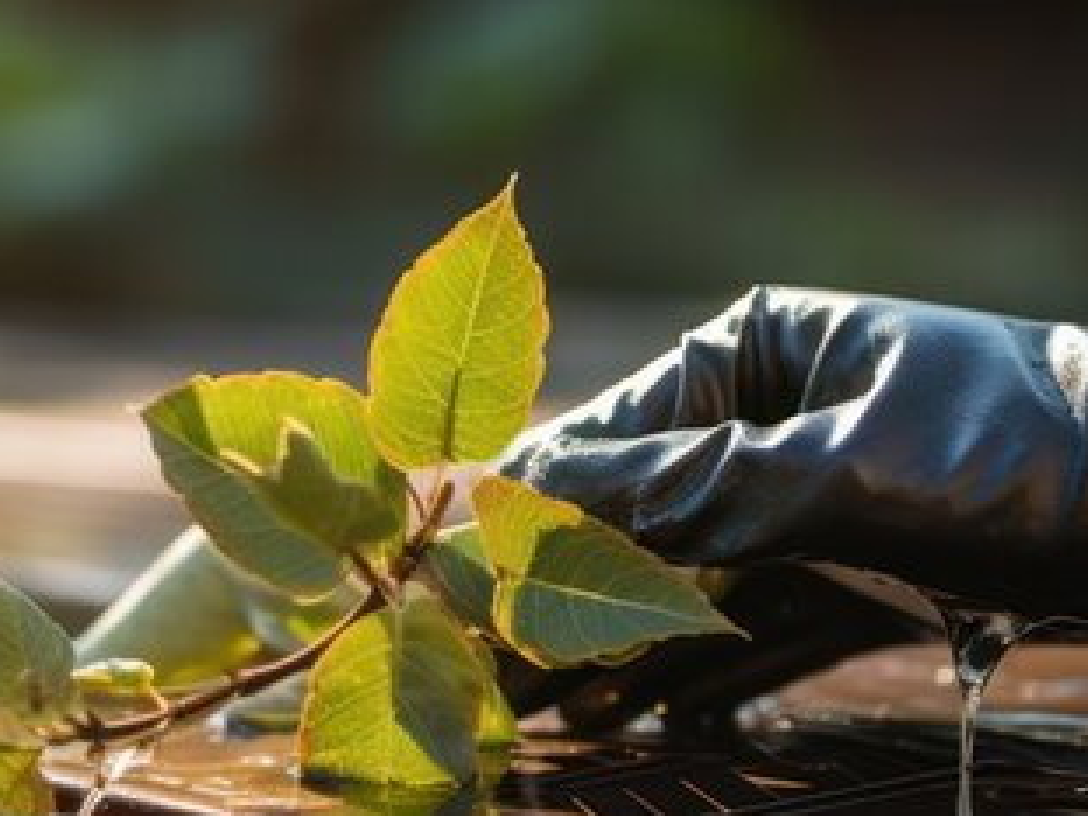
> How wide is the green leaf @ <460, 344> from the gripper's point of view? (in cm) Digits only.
3.9
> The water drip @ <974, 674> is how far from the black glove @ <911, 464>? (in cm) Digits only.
6.7
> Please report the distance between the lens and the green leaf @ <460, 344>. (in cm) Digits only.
98.7
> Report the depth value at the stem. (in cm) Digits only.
101.9
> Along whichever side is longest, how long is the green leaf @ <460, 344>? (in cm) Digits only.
6.9
